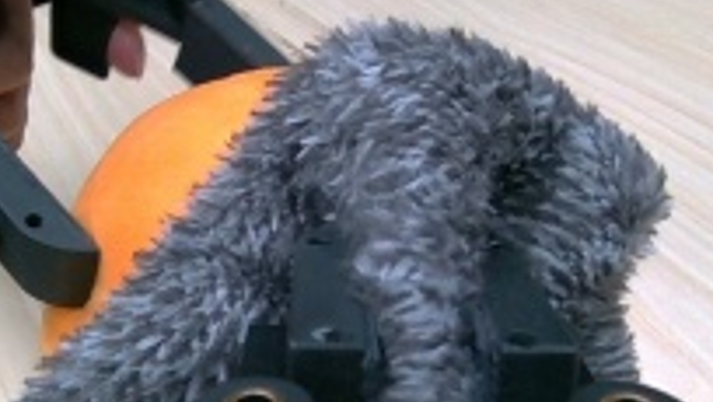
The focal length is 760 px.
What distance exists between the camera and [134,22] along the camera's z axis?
0.205 meters

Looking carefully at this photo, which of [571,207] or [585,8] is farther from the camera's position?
[585,8]

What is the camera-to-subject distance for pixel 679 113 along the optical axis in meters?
0.356

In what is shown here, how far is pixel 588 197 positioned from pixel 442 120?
21mm

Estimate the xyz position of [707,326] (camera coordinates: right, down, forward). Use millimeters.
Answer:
(118, 43, 261)

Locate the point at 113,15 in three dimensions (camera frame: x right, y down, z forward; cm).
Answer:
(-6.4, -4.8, 19.7)

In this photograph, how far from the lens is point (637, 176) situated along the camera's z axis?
9.4cm

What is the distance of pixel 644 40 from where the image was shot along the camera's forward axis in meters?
0.410

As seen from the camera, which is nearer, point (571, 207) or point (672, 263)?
point (571, 207)

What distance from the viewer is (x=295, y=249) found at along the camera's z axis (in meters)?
0.086

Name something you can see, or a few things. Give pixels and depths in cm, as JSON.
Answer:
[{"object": "grey fuzzy cloth", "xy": [421, 246], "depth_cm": 7.9}]

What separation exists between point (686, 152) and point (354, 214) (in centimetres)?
28.9

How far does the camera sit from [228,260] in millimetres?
85

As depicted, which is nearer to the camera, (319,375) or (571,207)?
(319,375)

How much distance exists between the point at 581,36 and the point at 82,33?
0.290 metres

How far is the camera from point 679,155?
0.332 m

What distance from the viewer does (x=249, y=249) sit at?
8.6 centimetres

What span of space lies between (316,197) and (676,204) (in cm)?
25.7
